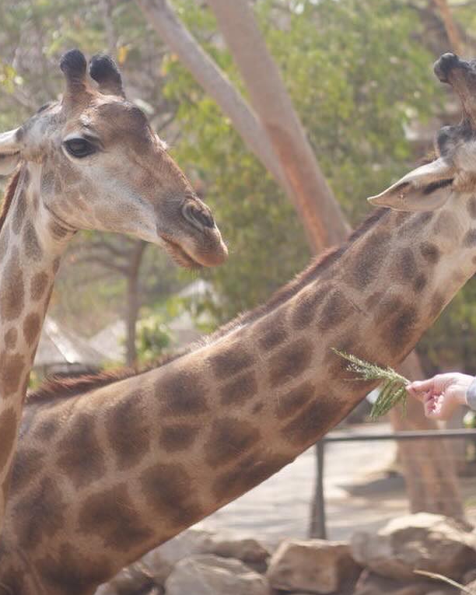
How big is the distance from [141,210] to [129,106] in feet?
1.31

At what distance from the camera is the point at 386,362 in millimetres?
4989

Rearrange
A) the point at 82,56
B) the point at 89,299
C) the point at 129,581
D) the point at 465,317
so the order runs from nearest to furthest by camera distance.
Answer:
the point at 82,56, the point at 129,581, the point at 465,317, the point at 89,299

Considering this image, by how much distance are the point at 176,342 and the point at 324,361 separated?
1039 inches

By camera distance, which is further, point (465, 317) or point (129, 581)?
point (465, 317)

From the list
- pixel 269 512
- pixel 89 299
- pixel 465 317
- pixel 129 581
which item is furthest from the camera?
pixel 89 299

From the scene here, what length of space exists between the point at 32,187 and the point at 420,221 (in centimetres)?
135

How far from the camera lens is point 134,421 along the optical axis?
16.6ft

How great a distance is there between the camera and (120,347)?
30906 millimetres

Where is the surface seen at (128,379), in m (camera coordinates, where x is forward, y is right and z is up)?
(5.35, -0.39, -0.29)

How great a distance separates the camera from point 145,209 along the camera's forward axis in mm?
4330

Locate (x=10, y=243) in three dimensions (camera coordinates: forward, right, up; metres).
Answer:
(4.57, -0.69, 0.16)

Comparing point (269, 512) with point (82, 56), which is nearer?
point (82, 56)

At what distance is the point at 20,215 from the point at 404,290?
50.9 inches

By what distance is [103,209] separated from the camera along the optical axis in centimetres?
437

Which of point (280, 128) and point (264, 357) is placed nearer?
point (264, 357)

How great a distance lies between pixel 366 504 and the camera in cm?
1809

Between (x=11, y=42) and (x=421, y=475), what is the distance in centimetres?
1281

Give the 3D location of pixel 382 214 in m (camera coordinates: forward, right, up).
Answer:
(5.20, 0.51, 0.29)

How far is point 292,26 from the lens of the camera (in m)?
20.1

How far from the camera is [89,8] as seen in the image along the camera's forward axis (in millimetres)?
22954

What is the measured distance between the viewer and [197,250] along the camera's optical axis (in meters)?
4.22

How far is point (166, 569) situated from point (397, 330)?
20.3 ft
